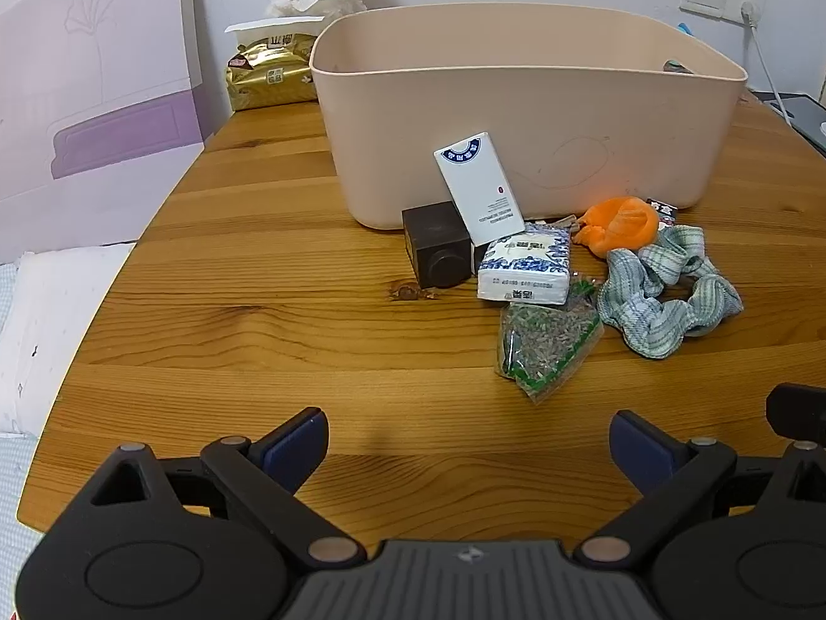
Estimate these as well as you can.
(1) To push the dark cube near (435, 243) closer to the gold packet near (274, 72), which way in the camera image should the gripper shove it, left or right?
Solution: left
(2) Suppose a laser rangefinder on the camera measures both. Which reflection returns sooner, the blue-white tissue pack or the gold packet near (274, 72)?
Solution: the blue-white tissue pack
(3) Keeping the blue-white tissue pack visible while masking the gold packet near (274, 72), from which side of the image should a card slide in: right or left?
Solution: left
